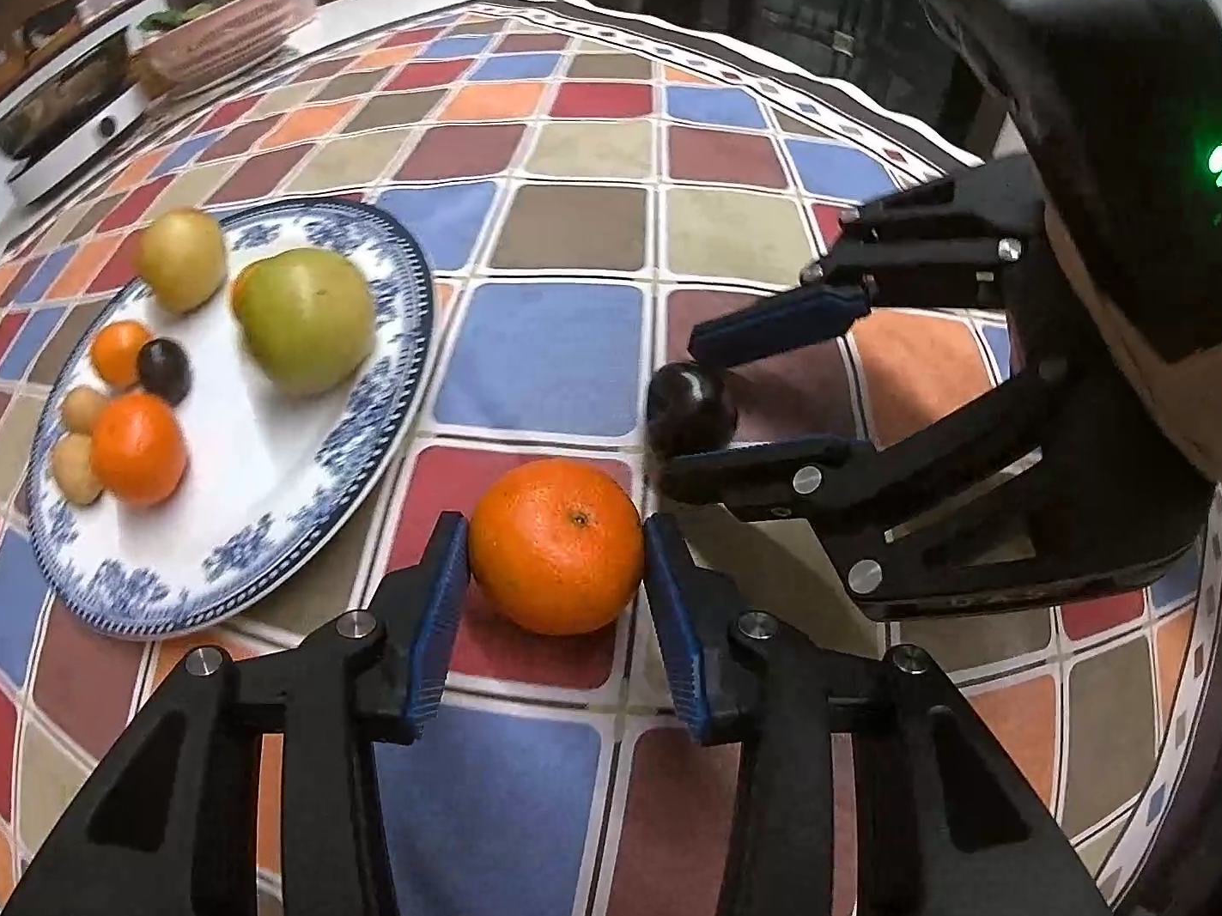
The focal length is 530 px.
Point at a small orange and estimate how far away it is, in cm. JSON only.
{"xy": [554, 536], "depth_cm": 10.6}
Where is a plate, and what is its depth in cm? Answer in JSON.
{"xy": [282, 470], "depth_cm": 15.8}
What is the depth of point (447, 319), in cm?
19.8
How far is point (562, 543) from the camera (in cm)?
10.6
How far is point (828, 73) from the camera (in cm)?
103.3
